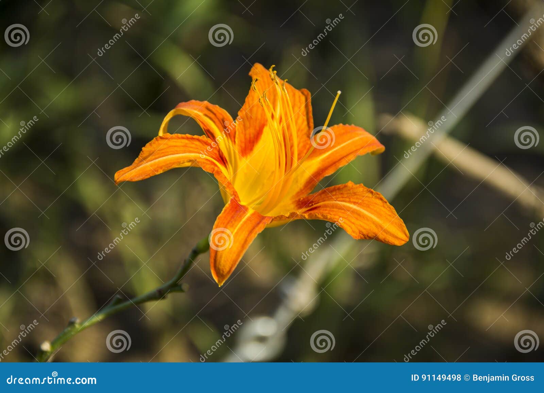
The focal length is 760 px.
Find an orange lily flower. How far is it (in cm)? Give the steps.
Position in the image: (271, 168)
Opposite edges: (149, 142), (402, 220)
Span in pixels = √((402 - 149)² + (220 - 142)²) = 265 px
Real span ≈ 9.7 cm
Distance = focal length · real span / span in pixels = 760 · 9.7 / 265 = 27.8 cm
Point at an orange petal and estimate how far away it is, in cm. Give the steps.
Position in the image: (354, 213)
Opposite edges: (299, 200), (405, 226)
Span in pixels = √((405 - 299)² + (226 - 200)²) = 109 px
Real span ≈ 3.8 cm
Distance = focal length · real span / span in pixels = 760 · 3.8 / 109 = 26.5 cm
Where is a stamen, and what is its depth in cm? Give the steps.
Position in the image: (324, 125)
Opposite edges: (298, 168), (341, 91)
Span in pixels = √((341 - 298)² + (168 - 91)²) = 88 px
Real span ≈ 3.3 cm
Distance = focal length · real span / span in pixels = 760 · 3.3 / 88 = 28.5 cm
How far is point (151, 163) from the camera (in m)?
0.251
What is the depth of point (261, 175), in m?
0.289
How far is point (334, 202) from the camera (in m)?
0.266
